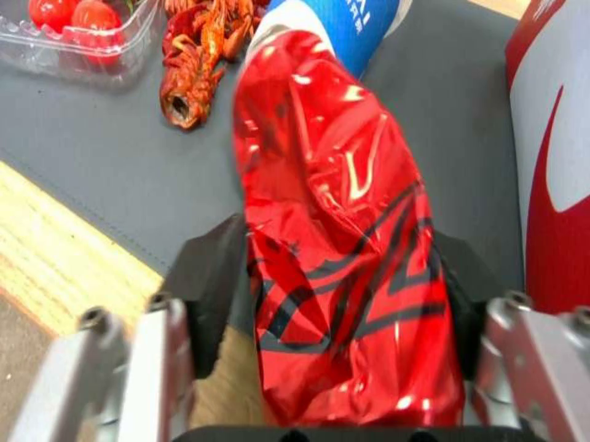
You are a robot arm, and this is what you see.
The camera sees the spot at column 541, row 153 at a depth of 14.4cm.
Between the spot at column 3, row 192 and the spot at column 445, row 274, the greater distance from the camera belongs to the spot at column 3, row 192.
In the comparison between the spot at column 473, row 326 and the spot at column 37, row 23, the closer to the camera is the spot at column 473, row 326.
Seen from the camera, the spot at column 141, row 110 lies further off than the spot at column 564, row 155 by about 5.6cm.
